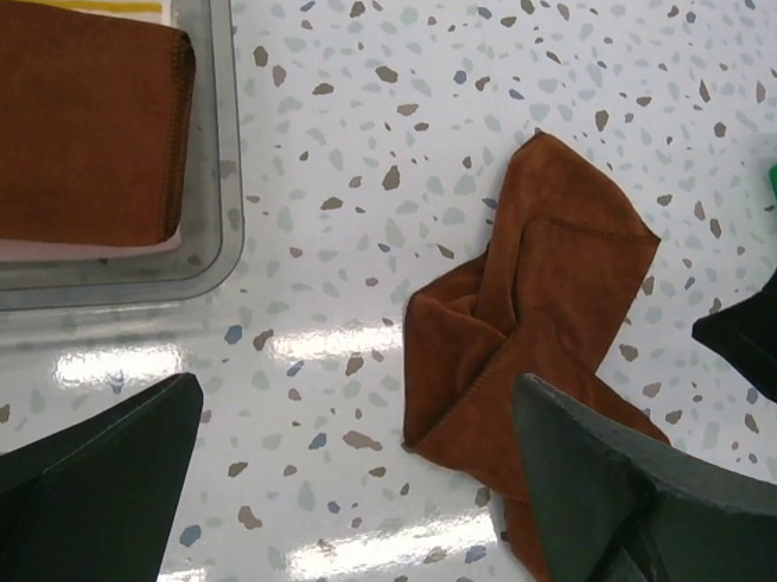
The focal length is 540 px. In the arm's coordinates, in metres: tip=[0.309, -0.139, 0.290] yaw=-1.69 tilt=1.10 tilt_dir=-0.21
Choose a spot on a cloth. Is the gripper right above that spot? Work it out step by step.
Cloth: pixel (60, 109)
Where the gripper would land: (298, 415)
Gap right in the picture ≈ -0.172 m
Gap up in the picture ≈ 0.199 m
Picture right, in the arm's axes = (cos(yaw), sin(yaw)) = (cos(-1.69), sin(-1.69)) = (-0.119, -0.993)
Picture up, in the arm's axes = (-sin(yaw), cos(yaw)) = (0.993, -0.119)
Move = gap right × picture right + gap up × picture up = -0.172 × (-0.119, -0.993) + 0.199 × (0.993, -0.119) = (0.218, 0.147) m
Goal = tip + move = (0.309, -0.139) + (0.218, 0.147) = (0.527, 0.008) m
Length of the move = √(0.218² + 0.147²) = 0.263 m
Lined up (within 0.02 m)? 0.263 ≥ 0.02, so no
